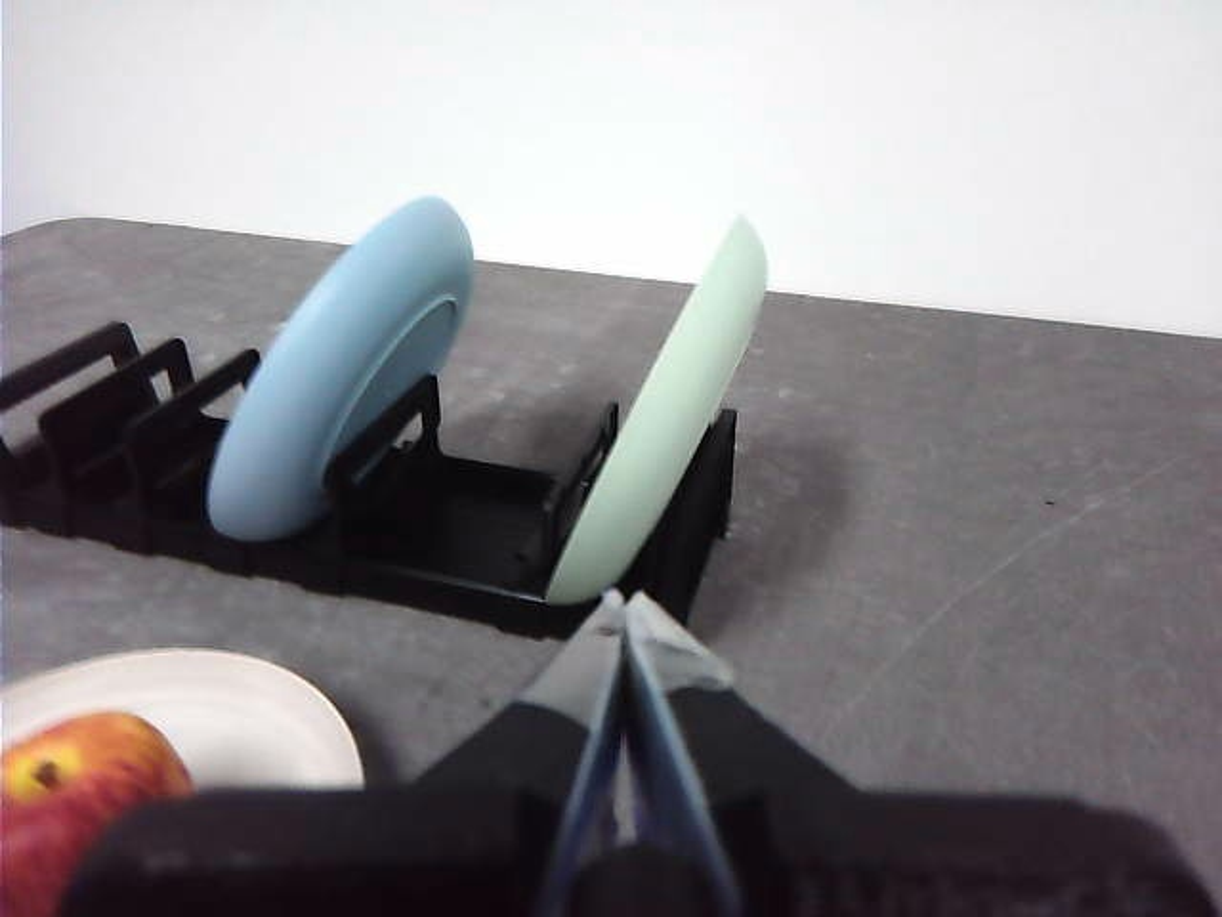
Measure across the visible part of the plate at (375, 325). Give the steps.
Physical size ≈ 18.1 cm
Edge pixels: (216, 526), (461, 223)
Size in pixels = √((461 − 216)² + (526 − 223)²) = 390 px
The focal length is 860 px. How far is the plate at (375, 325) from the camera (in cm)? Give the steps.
Depth = focal length × physical size / size in pixels = 860 × 18.1 / 390 = 39.9 cm
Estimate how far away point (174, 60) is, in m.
0.851
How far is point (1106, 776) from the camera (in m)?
0.351
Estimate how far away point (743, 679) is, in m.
0.395
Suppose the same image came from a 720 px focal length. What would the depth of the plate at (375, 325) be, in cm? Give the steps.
Depth = focal length × physical size / size in pixels = 720 × 18.1 / 390 = 33.4 cm
